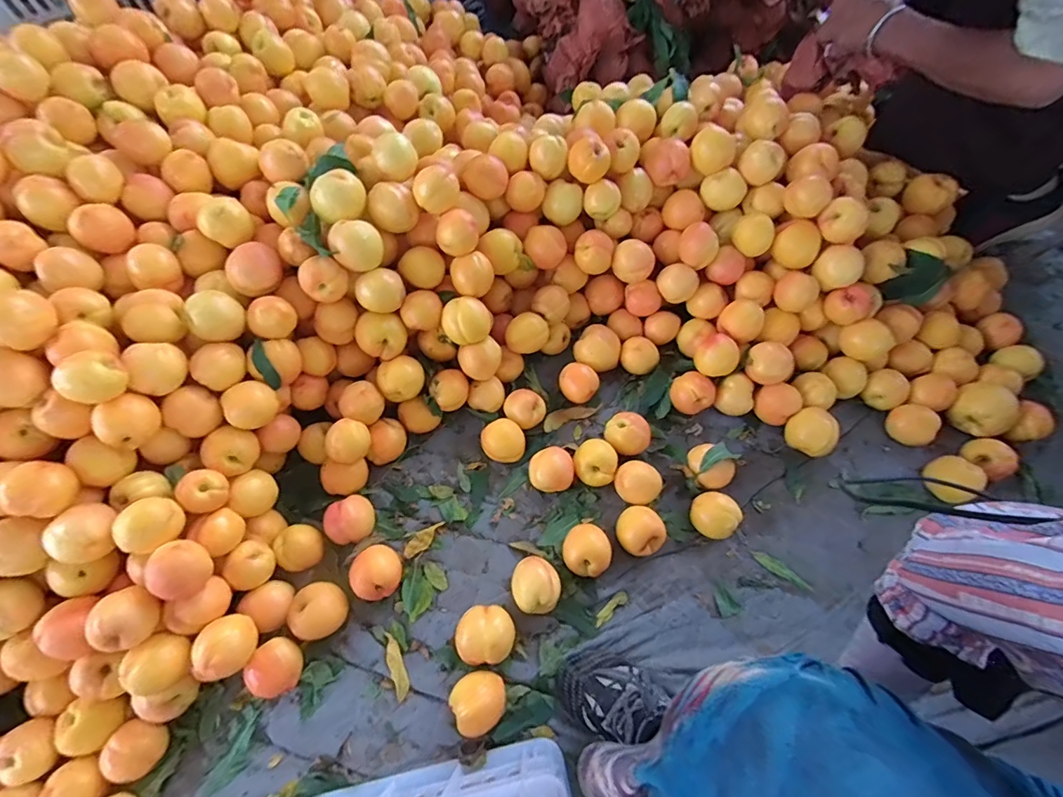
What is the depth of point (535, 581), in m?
0.584
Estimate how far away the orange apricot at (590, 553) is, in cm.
63.3
